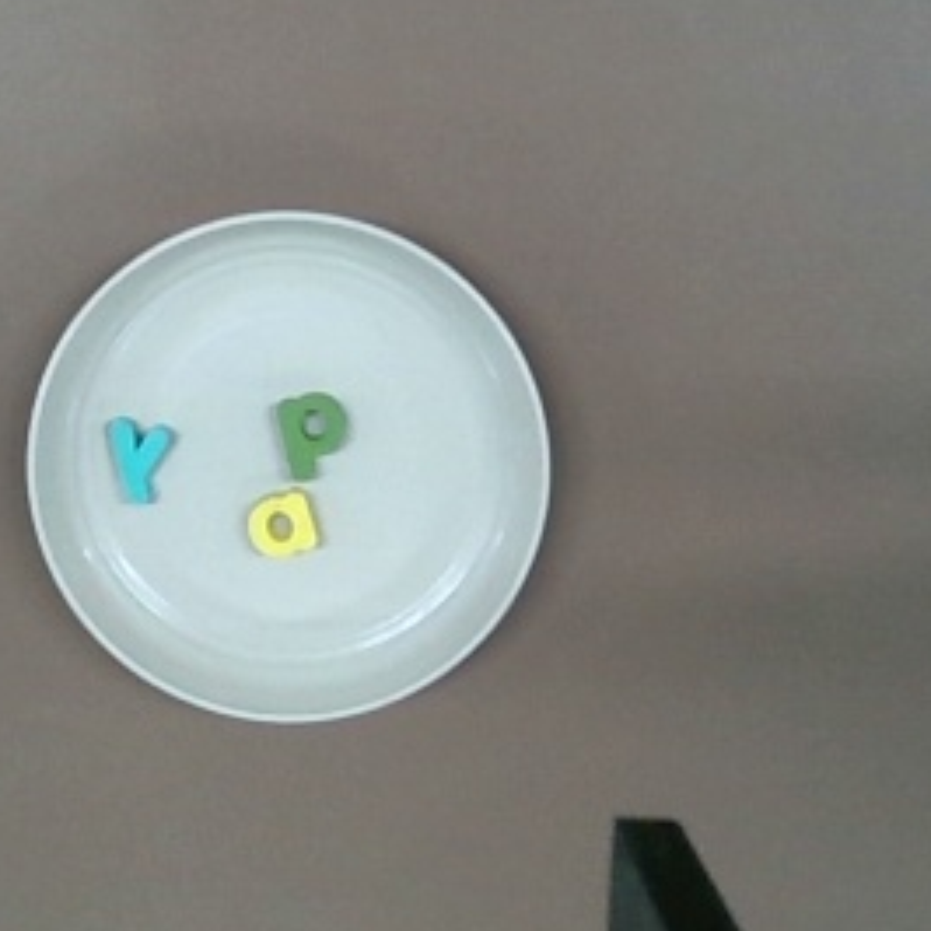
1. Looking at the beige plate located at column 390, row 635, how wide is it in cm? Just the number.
19.9
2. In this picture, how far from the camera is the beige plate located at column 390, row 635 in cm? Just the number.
53.5
